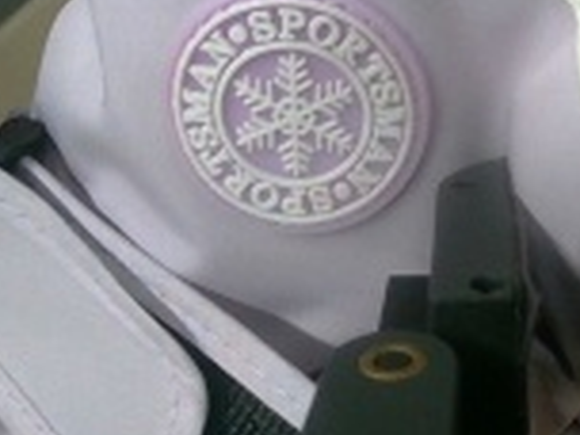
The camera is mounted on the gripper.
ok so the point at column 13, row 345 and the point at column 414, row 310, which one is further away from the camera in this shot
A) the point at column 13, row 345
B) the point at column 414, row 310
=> A
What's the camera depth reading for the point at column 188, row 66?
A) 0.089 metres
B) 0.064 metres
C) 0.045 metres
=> A
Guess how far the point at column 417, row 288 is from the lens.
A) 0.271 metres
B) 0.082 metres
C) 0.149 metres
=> B
